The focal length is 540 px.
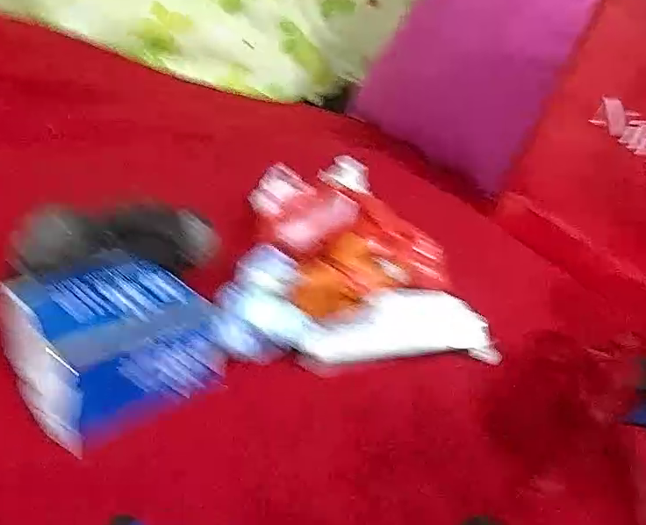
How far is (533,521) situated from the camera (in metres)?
0.22

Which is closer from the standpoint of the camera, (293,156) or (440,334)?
(440,334)

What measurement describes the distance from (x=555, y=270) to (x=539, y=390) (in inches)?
9.70

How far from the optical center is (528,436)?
0.907 feet

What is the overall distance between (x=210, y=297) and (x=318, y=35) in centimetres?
76.9

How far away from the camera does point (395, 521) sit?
0.20 meters

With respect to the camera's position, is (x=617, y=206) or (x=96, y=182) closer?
(x=96, y=182)

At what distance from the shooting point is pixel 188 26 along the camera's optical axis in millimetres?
770

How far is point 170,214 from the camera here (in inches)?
11.06

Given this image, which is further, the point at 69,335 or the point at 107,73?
the point at 107,73

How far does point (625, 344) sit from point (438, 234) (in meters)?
0.23

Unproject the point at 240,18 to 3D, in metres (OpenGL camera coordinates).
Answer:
(-0.129, 0.417, -0.837)

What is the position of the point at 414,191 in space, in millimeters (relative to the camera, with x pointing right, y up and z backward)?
(94, 75, -551)

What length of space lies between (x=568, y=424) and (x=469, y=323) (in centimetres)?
9.2

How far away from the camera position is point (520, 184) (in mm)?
540

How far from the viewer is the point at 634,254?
521 mm

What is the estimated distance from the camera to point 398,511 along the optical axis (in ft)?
0.68

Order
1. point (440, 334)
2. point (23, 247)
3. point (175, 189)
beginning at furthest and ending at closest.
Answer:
point (175, 189)
point (440, 334)
point (23, 247)

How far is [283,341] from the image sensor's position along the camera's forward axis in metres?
0.27

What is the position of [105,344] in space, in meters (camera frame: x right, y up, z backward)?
(-0.084, -0.029, -0.195)

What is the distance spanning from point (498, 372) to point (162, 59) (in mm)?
667

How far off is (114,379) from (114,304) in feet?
0.12

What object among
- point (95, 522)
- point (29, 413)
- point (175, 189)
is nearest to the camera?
point (95, 522)
